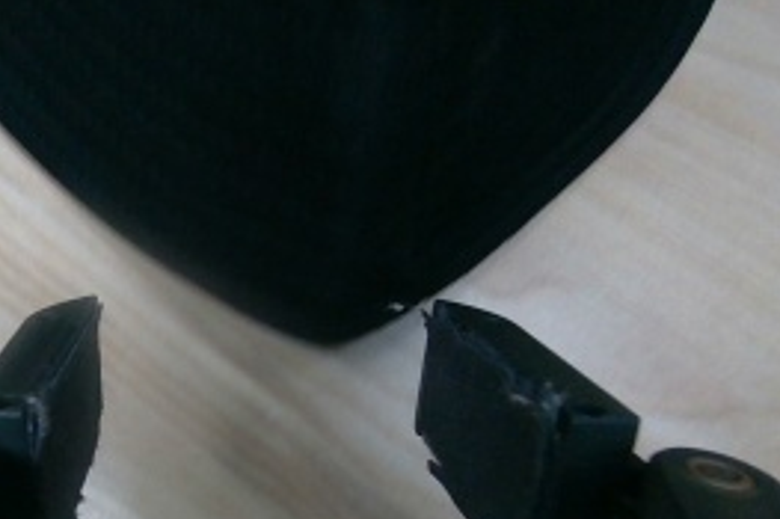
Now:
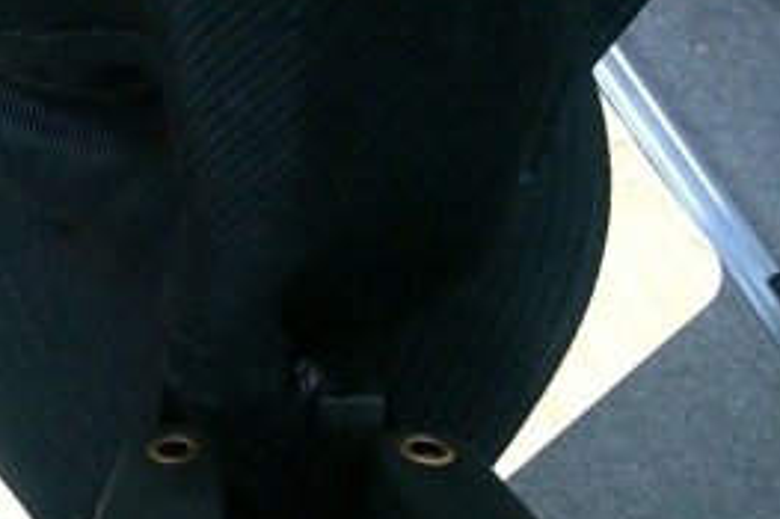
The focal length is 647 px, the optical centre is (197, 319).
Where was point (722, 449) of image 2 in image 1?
out of view
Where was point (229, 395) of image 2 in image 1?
moved
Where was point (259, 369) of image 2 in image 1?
moved
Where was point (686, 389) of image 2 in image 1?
out of view
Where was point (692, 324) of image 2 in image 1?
out of view
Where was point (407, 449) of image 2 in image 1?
on the gripper
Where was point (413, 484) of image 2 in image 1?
on the gripper
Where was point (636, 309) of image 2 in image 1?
out of view
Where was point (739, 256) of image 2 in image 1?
out of view
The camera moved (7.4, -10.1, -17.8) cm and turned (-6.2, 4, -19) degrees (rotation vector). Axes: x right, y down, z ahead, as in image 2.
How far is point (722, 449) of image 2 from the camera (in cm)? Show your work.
Match in image 1: out of view, so can't triangulate
Estimated depth ≈ 109.5 cm
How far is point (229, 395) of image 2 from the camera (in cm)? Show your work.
Match in image 1: it moved, so can't triangulate
Estimated depth ≈ 8.0 cm
